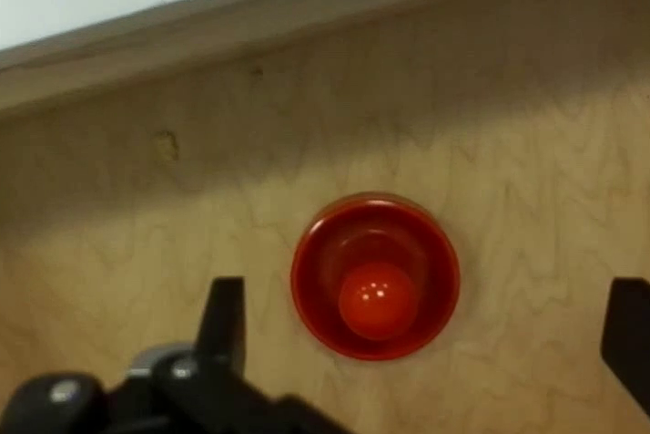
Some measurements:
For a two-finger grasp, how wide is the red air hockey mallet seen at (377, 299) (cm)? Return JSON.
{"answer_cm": 7.5}
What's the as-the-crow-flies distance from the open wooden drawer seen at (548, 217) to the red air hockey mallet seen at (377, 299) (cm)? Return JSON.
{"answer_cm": 9.7}
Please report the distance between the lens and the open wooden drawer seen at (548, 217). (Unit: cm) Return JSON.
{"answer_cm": 30.7}
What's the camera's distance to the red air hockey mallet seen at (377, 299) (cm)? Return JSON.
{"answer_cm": 27.0}
